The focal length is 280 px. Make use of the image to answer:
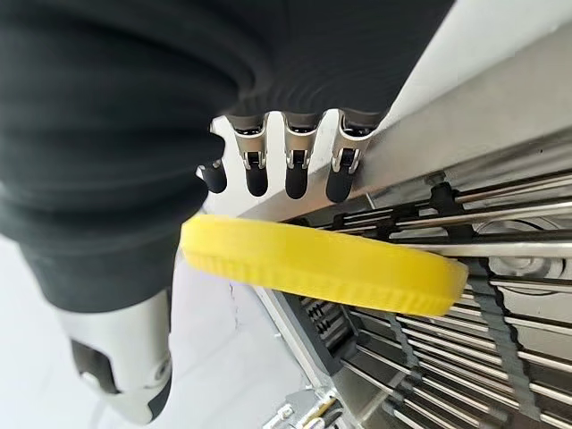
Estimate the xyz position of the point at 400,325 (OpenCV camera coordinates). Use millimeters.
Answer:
(140, 105, 305)

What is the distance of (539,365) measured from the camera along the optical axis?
20.0 centimetres

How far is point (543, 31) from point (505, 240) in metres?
0.082

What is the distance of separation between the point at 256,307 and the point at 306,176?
36.5 cm

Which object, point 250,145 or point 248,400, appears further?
point 248,400

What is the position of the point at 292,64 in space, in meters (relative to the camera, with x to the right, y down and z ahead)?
(0.005, -0.038, 0.064)

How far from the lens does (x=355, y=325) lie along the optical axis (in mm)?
374

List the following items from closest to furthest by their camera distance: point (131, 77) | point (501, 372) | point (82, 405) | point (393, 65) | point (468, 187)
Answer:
1. point (131, 77)
2. point (393, 65)
3. point (468, 187)
4. point (501, 372)
5. point (82, 405)

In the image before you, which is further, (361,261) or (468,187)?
(468,187)

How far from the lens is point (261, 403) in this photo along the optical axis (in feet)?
1.582

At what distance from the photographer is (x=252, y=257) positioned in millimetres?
124

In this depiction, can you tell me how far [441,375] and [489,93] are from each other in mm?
302

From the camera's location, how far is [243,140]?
0.132 metres

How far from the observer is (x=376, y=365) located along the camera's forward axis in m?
0.368

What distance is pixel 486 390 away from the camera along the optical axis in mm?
247

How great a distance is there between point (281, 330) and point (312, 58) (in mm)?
486

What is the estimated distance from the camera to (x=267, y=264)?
4.79 inches

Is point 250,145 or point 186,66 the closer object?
point 186,66

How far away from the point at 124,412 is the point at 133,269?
0.048 m

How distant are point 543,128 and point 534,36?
0.026m

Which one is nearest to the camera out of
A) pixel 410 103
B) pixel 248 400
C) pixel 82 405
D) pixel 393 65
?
pixel 393 65

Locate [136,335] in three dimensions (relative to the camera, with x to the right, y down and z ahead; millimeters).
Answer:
(-30, 23, 62)

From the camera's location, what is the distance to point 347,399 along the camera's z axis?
388mm
